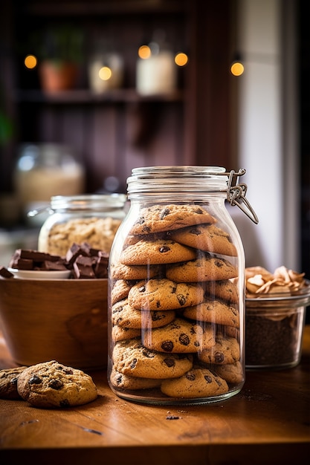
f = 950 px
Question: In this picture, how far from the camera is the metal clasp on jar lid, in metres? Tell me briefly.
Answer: Maybe 0.92m.

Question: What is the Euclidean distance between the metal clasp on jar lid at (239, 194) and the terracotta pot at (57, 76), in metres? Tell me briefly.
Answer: approx 2.04m

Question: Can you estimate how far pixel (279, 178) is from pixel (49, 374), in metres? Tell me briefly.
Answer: 1.88m

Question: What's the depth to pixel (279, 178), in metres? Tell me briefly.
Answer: Roughly 2.68m.

